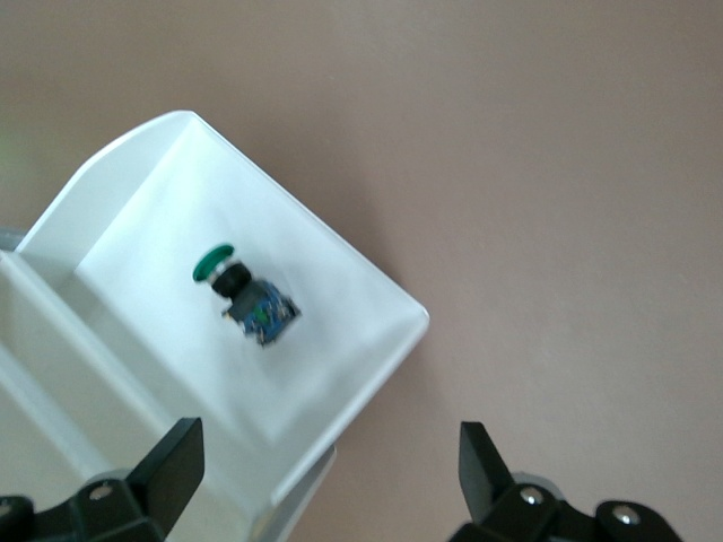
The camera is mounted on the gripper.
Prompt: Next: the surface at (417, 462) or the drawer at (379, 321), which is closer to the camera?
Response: drawer at (379, 321)

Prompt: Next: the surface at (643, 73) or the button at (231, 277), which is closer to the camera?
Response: button at (231, 277)

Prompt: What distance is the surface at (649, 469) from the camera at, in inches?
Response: 14.1

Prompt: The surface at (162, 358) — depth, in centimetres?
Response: 35.7

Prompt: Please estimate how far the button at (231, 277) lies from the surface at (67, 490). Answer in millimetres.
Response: 170

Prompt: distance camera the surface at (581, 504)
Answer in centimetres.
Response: 36.5

